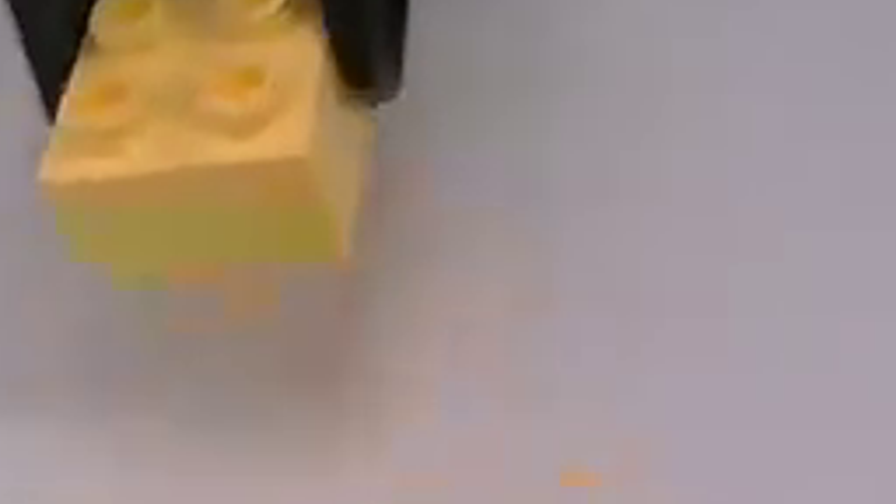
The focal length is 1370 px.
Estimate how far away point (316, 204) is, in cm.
15.8
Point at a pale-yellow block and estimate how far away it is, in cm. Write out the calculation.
Pixel: (208, 148)
Edge pixels: (50, 142), (370, 109)
Size in pixels = √((370 - 50)² + (142 - 109)²) = 322 px
Actual size ≈ 3.9 cm
Depth = focal length · actual size / size in pixels = 1370 · 3.9 / 322 = 16.6 cm
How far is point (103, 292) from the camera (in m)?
0.22
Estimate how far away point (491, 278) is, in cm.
20.6
